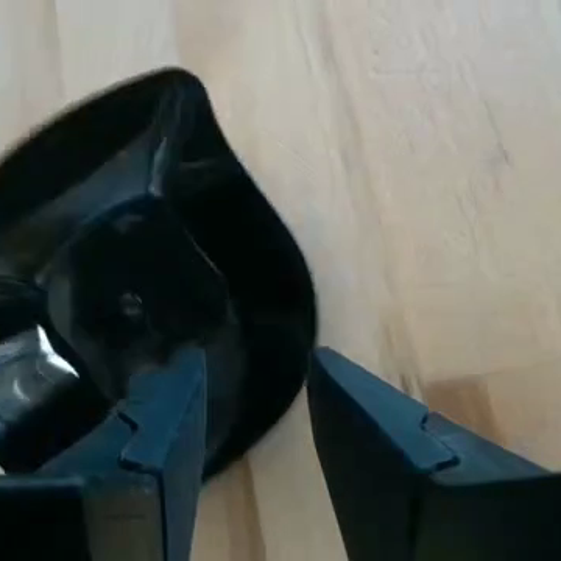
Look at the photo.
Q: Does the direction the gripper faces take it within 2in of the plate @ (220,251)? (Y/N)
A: Y.
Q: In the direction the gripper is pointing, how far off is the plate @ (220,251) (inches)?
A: 0.5in.
